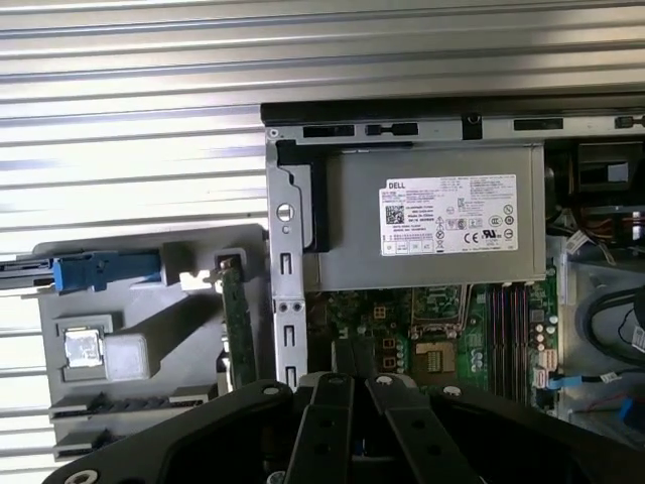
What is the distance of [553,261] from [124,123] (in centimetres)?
42.6

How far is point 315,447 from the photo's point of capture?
0.270 feet

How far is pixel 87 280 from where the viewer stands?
234mm

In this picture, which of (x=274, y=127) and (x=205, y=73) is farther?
(x=205, y=73)

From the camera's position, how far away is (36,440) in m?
0.385

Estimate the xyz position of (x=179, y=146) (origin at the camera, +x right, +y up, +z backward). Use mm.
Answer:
(-134, 93, -370)

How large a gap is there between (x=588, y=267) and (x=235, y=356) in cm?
31.1

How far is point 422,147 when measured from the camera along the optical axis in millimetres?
218

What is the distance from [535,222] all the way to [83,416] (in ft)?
1.305

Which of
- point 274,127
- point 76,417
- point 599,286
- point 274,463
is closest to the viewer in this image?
point 274,463

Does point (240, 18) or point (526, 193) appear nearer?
point (526, 193)

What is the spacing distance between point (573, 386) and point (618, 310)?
8.7 cm

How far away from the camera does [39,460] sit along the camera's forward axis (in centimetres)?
38.7

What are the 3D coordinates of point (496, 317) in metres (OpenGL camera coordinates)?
(0.160, -0.065, -0.367)

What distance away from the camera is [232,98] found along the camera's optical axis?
14.46 inches

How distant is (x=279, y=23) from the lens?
1.194 feet

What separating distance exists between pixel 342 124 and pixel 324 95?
0.176m

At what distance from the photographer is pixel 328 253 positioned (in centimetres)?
22.2

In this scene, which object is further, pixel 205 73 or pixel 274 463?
pixel 205 73

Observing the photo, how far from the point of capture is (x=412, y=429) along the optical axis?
0.291 feet

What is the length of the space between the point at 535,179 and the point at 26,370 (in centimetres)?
46.3

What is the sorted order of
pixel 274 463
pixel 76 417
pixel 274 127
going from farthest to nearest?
pixel 76 417, pixel 274 127, pixel 274 463

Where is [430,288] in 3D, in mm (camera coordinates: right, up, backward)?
(99, -39, -368)
